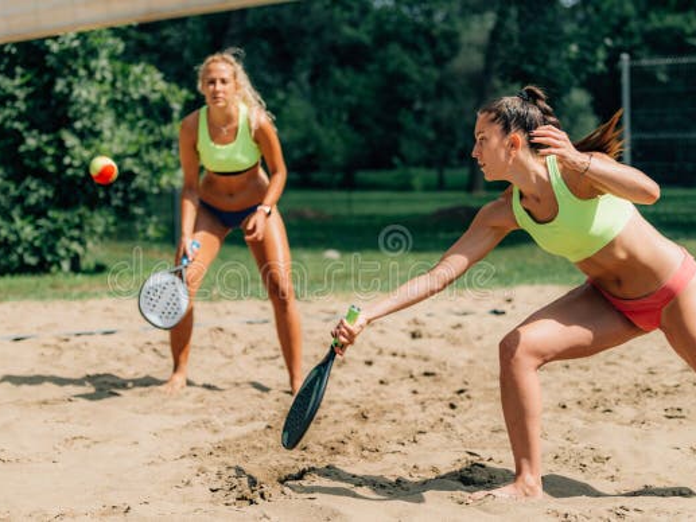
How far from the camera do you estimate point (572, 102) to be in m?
35.8

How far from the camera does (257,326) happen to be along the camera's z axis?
28.0 feet

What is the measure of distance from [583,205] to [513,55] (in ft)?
53.2

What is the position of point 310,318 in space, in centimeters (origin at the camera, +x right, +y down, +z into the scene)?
(-29, 45, 895)

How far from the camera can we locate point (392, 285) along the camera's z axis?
11.3 m

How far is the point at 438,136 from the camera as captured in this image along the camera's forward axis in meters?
40.0

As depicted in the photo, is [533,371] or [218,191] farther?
[218,191]

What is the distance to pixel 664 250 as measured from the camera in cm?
417

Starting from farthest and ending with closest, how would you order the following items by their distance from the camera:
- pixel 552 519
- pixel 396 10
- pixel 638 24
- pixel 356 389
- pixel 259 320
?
1. pixel 396 10
2. pixel 638 24
3. pixel 259 320
4. pixel 356 389
5. pixel 552 519

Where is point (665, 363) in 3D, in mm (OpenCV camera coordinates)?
(1940, 629, 7097)

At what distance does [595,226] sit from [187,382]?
3404 millimetres

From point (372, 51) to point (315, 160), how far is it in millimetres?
4730

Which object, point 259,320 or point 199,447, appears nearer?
point 199,447

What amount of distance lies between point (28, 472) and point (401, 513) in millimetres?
1706

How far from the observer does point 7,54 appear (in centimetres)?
1274

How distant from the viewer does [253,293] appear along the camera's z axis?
10556mm

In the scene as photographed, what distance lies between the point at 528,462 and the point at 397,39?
3259 cm

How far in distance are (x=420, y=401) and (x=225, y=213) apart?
5.19 feet

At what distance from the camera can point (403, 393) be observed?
6.49 meters

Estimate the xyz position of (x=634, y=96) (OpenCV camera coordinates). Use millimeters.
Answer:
(6187, -3561, 25056)

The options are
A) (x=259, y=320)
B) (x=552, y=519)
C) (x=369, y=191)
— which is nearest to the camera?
(x=552, y=519)

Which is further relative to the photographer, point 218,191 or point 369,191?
point 369,191

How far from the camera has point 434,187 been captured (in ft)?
133
